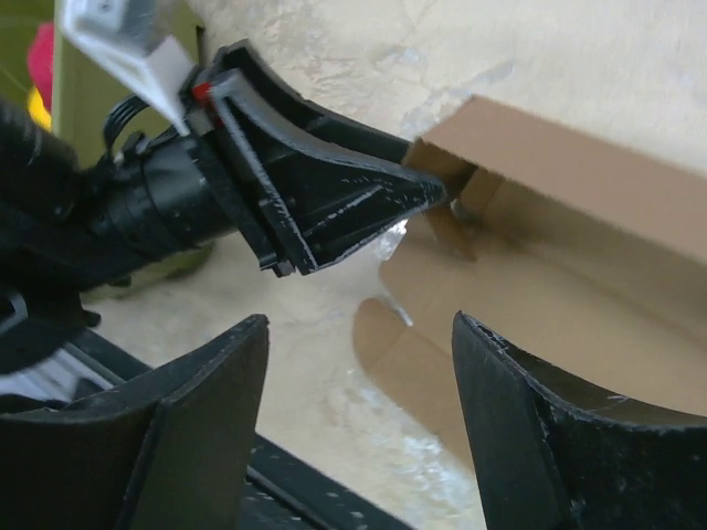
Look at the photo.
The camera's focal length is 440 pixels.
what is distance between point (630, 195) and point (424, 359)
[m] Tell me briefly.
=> Just about 0.187 metres.
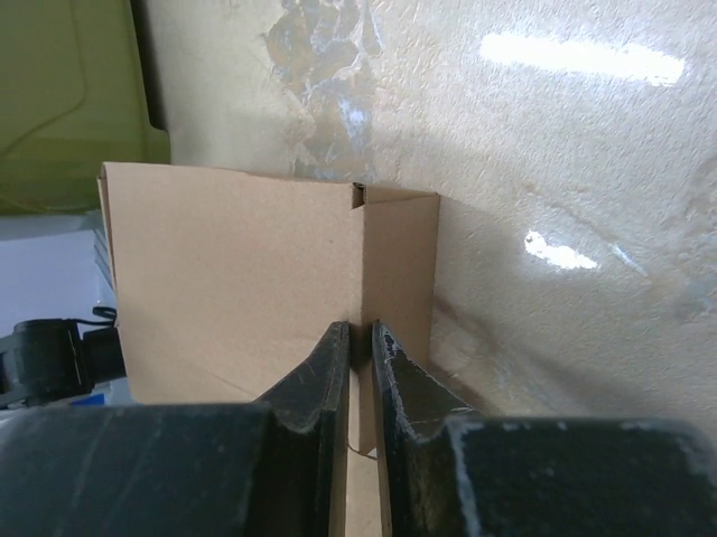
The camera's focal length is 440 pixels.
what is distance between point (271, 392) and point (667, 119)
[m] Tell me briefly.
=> Just about 0.117 metres.
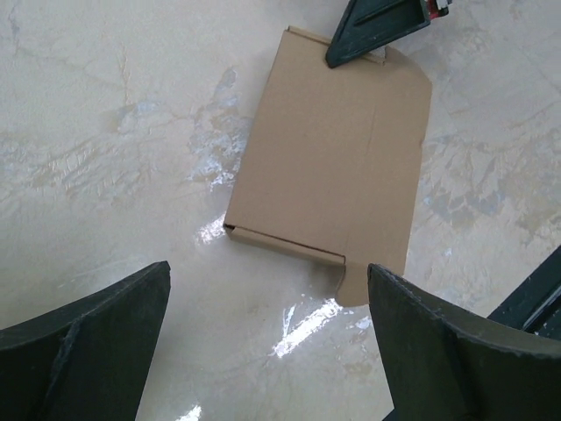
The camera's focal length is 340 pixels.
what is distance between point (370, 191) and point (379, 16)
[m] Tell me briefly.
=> Just about 0.136 metres.
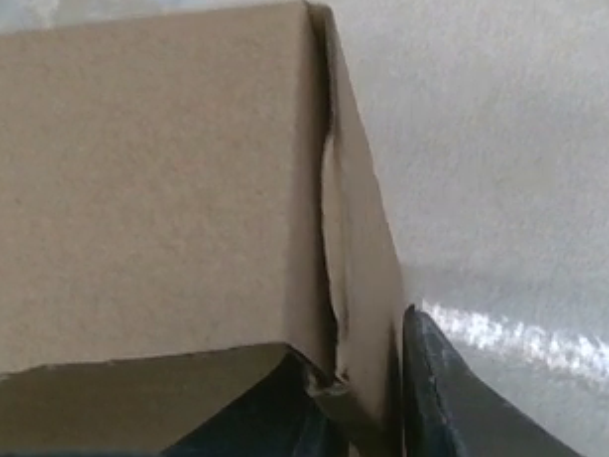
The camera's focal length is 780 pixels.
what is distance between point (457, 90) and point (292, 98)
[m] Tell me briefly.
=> Just about 0.105 metres.
